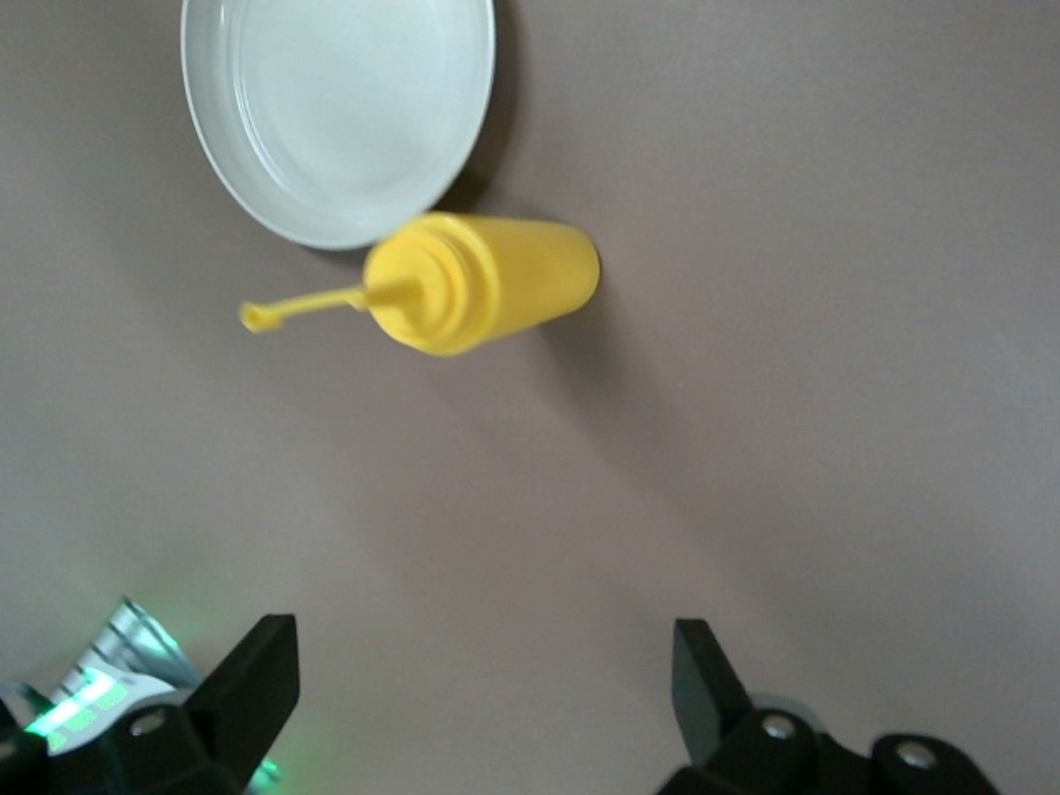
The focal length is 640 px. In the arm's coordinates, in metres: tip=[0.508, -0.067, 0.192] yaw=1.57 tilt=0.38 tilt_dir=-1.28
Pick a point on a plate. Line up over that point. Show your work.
Plate: pixel (340, 108)
Spot straight below the gripper: (641, 434)
Error right in the picture ≈ -0.176 m
Error up in the picture ≈ 0.178 m
Picture right, in the arm's axes = (cos(yaw), sin(yaw)) = (cos(1.57), sin(1.57)) = (0.001, 1.000)
Picture up, in the arm's axes = (-sin(yaw), cos(yaw)) = (-1.000, 0.001)
Move = error right × picture right + error up × picture up = -0.176 × (0.001, 1.000) + 0.178 × (-1.000, 0.001) = (-0.178, -0.176) m
New position = tip + move = (0.508, -0.067) + (-0.178, -0.176) = (0.330, -0.243) m
Length of the move = √((-0.178)² + (-0.176)²) = 0.250 m
Lined up before the move (within 0.02 m)? 0.250 ≥ 0.02, so no
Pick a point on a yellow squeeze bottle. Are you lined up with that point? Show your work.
Yellow squeeze bottle: pixel (457, 282)
Spot straight below the gripper: (641, 434)
Error right in the picture ≈ -0.032 m
Error up in the picture ≈ 0.086 m
Picture right, in the arm's axes = (cos(yaw), sin(yaw)) = (cos(1.57), sin(1.57)) = (0.001, 1.000)
Picture up, in the arm's axes = (-sin(yaw), cos(yaw)) = (-1.000, 0.001)
Move = error right × picture right + error up × picture up = -0.032 × (0.001, 1.000) + 0.086 × (-1.000, 0.001) = (-0.086, -0.032) m
New position = tip + move = (0.508, -0.067) + (-0.086, -0.032) = (0.422, -0.099) m
Length of the move = √((-0.086)² + (-0.032)²) = 0.092 m
Lined up (within 0.02 m)? 0.092 ≥ 0.02, so no
